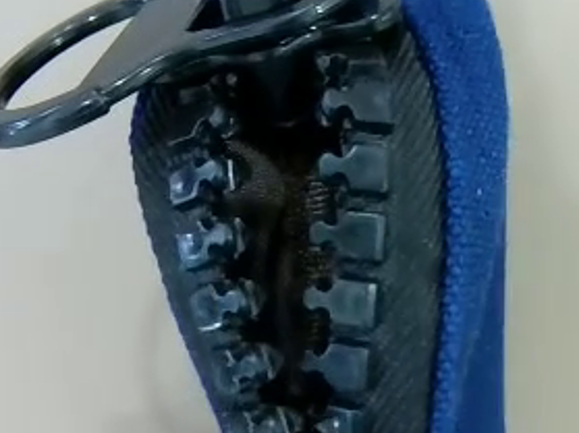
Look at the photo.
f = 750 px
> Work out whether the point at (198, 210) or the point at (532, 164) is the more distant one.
the point at (532, 164)
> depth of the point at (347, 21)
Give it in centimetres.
about 8.6 centimeters
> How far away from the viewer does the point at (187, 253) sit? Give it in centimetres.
about 8.6 centimeters
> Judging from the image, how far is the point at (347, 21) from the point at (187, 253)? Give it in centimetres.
about 3.3 centimeters
